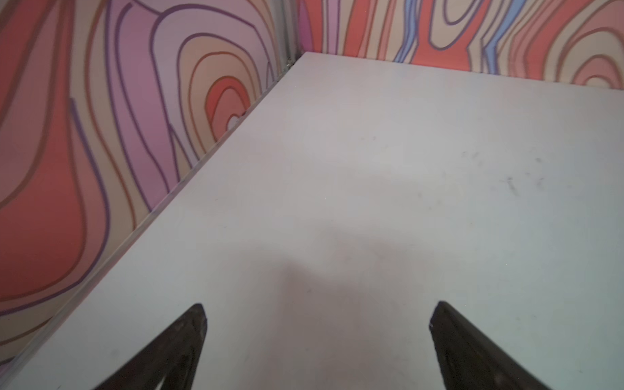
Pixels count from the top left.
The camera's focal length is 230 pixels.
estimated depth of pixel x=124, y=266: 19.8 centimeters
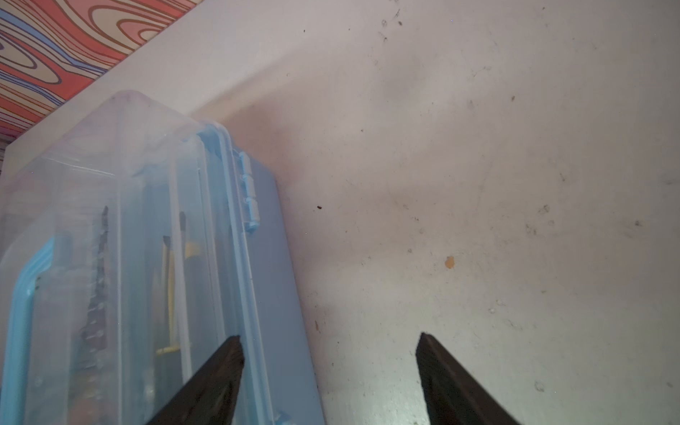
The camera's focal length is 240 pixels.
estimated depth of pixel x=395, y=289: 18.0 centimeters
